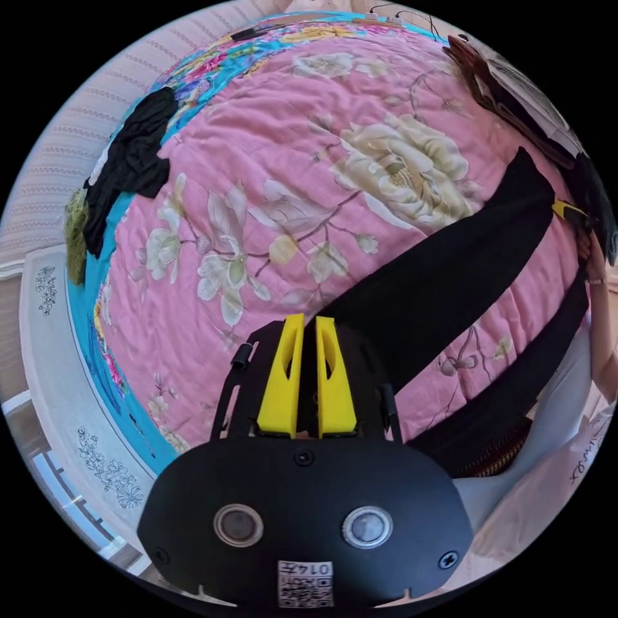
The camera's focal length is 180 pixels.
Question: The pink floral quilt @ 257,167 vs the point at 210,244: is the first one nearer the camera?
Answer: Yes

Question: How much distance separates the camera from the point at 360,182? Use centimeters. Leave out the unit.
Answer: 18.7

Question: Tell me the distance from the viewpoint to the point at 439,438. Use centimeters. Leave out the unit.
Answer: 20.7

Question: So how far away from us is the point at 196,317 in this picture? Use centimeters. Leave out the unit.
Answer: 26.1

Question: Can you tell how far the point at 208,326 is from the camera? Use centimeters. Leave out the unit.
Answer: 26.0

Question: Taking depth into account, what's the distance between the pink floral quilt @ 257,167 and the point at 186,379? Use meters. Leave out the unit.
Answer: 0.381

